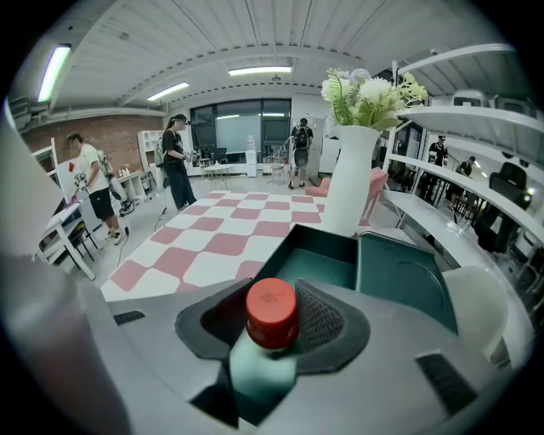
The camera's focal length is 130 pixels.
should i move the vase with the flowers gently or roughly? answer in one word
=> gently
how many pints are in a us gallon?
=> eight pints
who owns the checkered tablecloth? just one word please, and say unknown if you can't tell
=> unknown
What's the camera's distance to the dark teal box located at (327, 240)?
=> I'd say 22 centimetres.
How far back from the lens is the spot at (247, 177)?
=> It's about 425 centimetres away.
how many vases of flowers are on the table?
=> there is one vase of flowers on the table.
